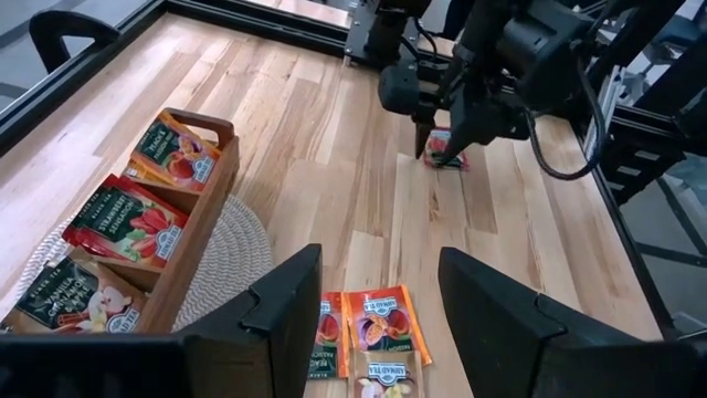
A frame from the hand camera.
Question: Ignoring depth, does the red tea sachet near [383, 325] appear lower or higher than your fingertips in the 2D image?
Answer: lower

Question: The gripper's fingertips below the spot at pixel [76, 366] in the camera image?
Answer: no

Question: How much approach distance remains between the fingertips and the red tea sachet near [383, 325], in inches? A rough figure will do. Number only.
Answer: 7

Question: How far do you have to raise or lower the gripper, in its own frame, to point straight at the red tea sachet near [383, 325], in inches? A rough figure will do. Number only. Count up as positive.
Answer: -6

